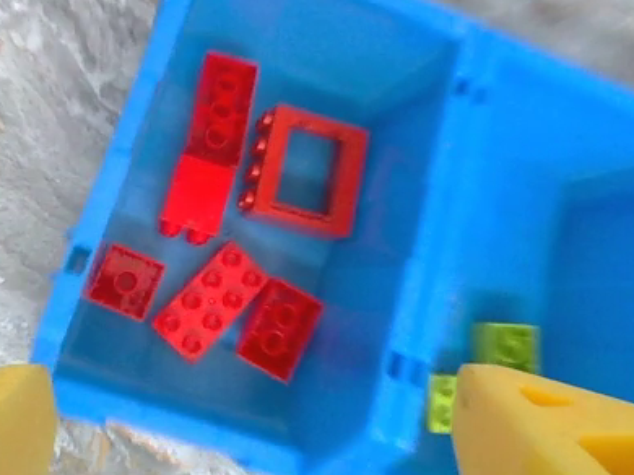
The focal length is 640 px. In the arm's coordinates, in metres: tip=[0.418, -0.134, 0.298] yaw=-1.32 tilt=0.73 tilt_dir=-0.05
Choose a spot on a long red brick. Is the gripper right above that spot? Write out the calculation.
Long red brick: at (212, 140)
Going straight down, the gripper lands at: (127, 339)
Offset right in the image ≈ 0.043 m
Offset up in the image ≈ 0.112 m
Image right, in the arm's axes = (cos(yaw), sin(yaw)) = (cos(-1.32), sin(-1.32)) = (0.248, -0.969)
Image up, in the arm's axes = (-sin(yaw), cos(yaw)) = (0.969, 0.248)
Move = offset right × image right + offset up × image up = 0.043 × (0.248, -0.969) + 0.112 × (0.969, 0.248) = (0.119, -0.014) m
Goal = tip + move = (0.418, -0.134) + (0.119, -0.014) = (0.537, -0.148) m
Distance to move = √(0.119² + (-0.014)²) = 0.120 m
Lined up (within 0.02 m)? 0.120 ≥ 0.02, so no
